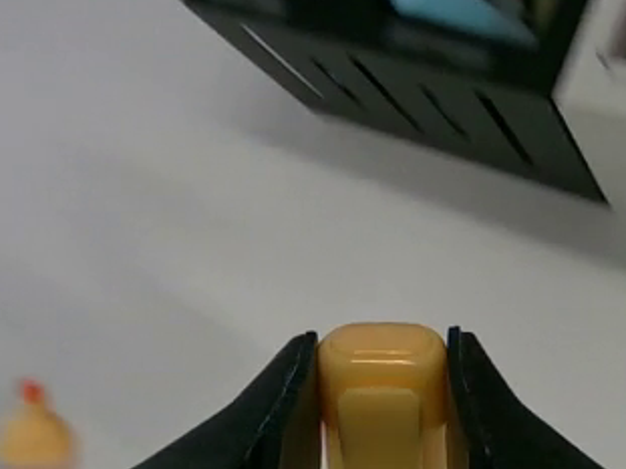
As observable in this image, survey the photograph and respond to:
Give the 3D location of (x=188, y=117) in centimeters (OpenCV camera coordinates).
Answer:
(-7.8, -7.4, 52.1)

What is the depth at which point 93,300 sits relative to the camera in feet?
1.696

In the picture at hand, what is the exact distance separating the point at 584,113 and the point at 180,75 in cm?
32.5

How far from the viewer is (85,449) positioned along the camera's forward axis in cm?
48.8

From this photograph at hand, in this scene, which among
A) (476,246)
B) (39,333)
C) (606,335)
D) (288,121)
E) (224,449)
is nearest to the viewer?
(224,449)

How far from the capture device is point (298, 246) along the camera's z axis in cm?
45.3

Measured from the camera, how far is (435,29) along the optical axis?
29.8cm

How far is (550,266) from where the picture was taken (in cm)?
37.9

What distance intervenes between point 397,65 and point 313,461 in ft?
0.726

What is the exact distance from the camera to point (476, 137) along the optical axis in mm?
363

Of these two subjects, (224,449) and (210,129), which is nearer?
(224,449)

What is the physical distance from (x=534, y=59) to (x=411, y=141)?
0.523 ft

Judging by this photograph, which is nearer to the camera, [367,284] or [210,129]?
[367,284]

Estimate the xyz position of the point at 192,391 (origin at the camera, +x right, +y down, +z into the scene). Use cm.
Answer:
(-6.7, 8.9, 46.2)

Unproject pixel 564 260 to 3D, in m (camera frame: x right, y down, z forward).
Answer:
(0.122, 0.013, 0.376)

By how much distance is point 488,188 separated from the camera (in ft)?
1.332

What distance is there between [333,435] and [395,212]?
0.951ft

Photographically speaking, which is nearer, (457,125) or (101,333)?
(457,125)

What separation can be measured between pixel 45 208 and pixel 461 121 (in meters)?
0.325

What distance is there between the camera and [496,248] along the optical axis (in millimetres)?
395

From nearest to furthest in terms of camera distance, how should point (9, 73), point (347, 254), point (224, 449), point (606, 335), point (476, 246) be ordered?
point (224, 449) → point (606, 335) → point (476, 246) → point (347, 254) → point (9, 73)

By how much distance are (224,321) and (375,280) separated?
0.096m

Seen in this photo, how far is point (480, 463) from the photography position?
8.6 cm
